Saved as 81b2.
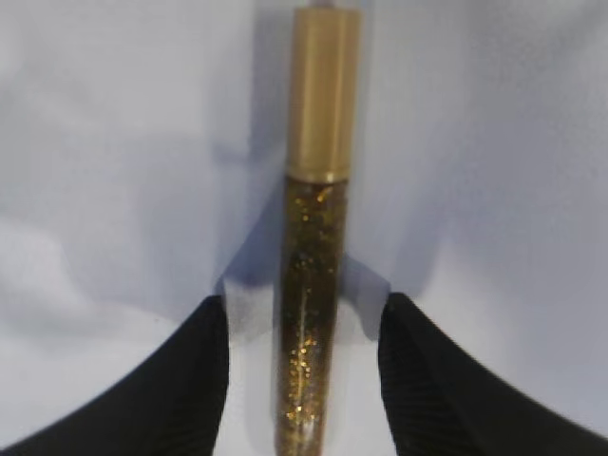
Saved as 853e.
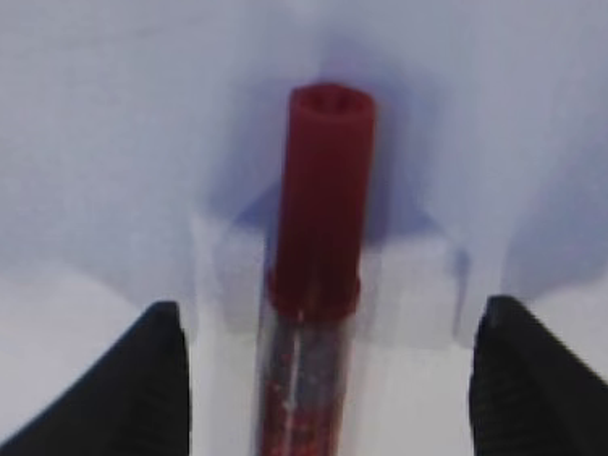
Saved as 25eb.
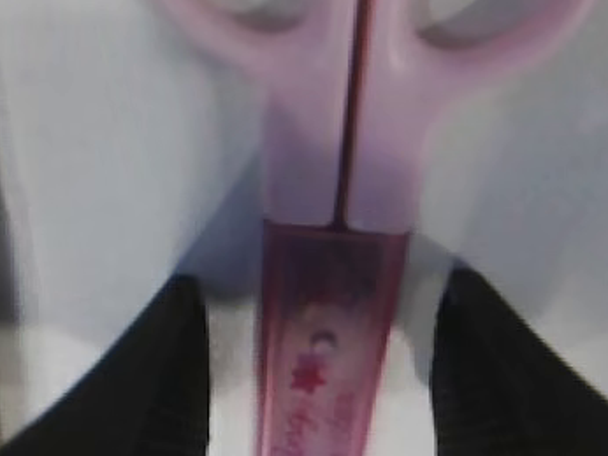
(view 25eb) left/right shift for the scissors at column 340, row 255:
right by 0.3 cm
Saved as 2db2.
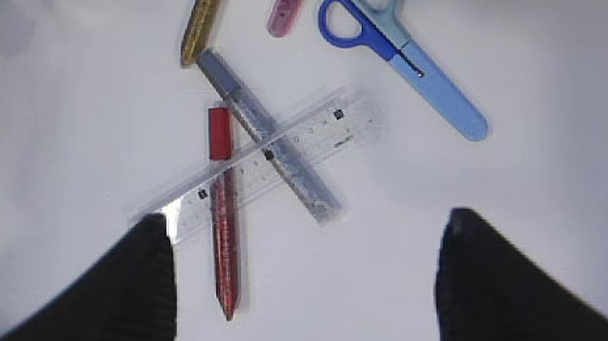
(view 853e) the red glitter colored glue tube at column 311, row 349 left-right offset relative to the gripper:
left by 0.2 cm
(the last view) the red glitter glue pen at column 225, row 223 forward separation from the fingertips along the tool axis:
23.1 cm
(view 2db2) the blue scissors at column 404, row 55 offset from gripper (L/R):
right by 6.4 cm
